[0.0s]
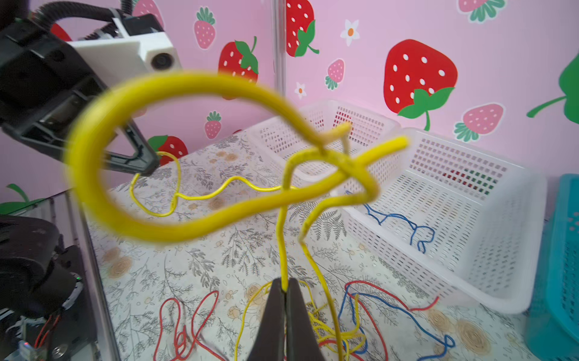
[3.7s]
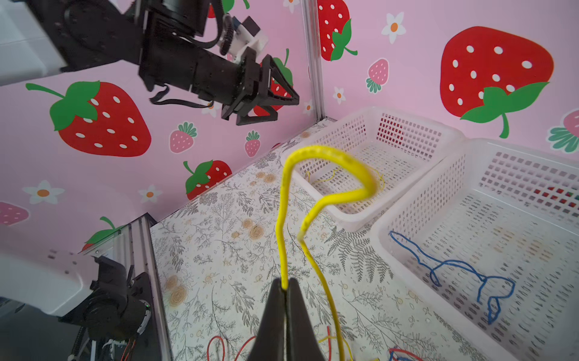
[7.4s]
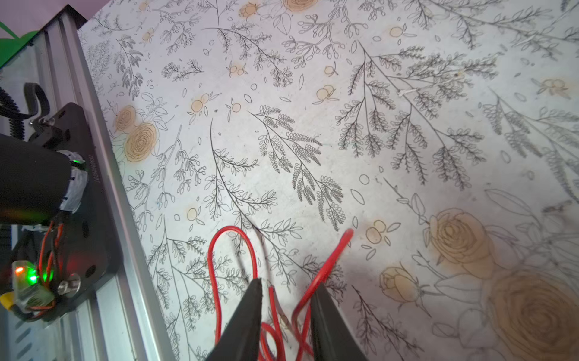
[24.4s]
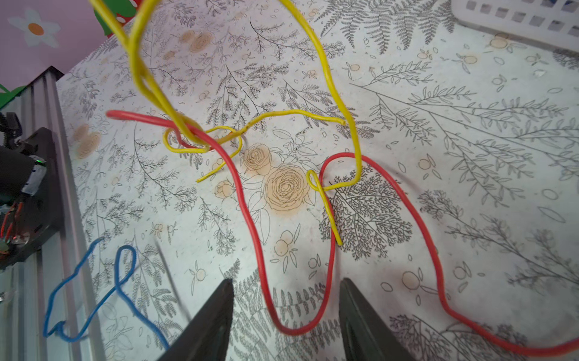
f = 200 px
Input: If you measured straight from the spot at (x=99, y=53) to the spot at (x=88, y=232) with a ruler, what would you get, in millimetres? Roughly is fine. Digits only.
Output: 362
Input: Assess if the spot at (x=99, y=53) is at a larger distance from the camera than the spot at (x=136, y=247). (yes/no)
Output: yes
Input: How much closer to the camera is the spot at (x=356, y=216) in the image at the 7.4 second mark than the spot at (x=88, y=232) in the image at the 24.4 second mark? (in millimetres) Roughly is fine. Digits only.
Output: 83
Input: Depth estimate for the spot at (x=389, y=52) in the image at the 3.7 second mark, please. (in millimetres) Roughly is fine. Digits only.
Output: 544
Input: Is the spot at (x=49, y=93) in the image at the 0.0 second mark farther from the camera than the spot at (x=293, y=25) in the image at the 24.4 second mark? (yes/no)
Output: no
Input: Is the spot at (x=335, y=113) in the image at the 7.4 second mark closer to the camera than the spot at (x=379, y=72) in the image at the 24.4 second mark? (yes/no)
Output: yes
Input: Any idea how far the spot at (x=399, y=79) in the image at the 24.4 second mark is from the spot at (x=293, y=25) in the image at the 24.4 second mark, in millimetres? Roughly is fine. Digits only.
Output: 148
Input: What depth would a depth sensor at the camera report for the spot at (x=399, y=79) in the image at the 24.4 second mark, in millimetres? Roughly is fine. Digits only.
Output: 174
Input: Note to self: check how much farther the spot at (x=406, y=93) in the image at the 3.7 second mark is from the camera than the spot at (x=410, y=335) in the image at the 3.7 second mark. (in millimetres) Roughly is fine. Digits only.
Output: 249
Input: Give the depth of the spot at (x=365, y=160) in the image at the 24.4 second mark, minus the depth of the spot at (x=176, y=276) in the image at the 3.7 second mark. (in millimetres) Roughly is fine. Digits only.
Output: -308
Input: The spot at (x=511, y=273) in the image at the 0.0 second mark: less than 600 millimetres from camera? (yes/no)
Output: yes
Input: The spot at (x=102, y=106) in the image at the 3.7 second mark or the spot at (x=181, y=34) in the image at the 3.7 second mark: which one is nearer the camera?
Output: spot at (x=181, y=34) in the image at the 3.7 second mark
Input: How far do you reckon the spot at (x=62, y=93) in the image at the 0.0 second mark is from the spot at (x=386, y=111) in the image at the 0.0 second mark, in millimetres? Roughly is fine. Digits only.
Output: 670
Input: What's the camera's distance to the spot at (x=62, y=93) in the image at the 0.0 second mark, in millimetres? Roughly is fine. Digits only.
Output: 151
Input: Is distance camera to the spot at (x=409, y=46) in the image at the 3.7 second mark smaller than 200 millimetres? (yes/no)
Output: no
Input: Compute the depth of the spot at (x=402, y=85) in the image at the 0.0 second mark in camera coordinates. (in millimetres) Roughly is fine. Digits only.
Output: 554
